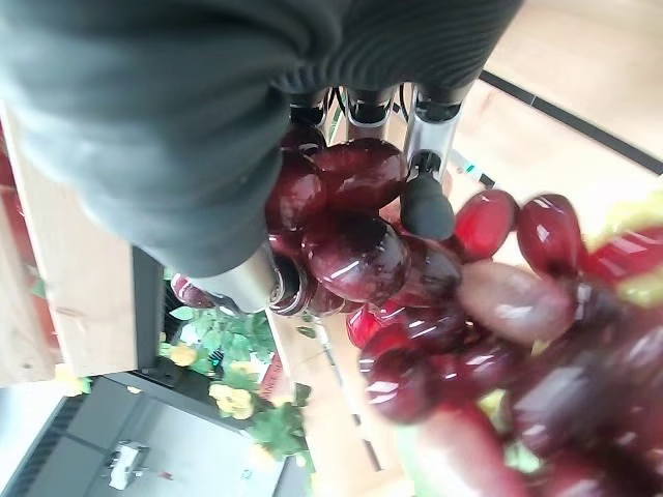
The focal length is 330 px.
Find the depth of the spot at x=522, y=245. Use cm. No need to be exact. 12
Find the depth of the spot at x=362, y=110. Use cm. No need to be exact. 13
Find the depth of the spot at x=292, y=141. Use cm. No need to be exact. 13
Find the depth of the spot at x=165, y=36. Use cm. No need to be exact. 4
